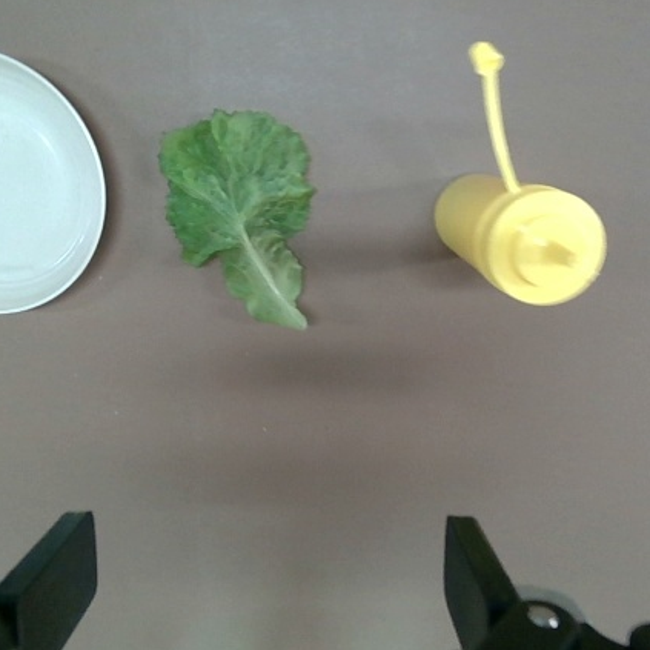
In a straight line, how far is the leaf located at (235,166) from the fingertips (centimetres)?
About 33.8 cm.

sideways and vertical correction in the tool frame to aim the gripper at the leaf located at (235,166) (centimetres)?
Left 4.7 cm and up 13.7 cm.

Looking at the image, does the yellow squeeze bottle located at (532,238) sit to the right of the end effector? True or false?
True.

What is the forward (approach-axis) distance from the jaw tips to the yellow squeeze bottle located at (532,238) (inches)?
About 5.9 in.

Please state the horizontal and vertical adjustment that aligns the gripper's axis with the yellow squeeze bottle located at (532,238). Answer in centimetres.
Right 12.3 cm and up 8.2 cm.

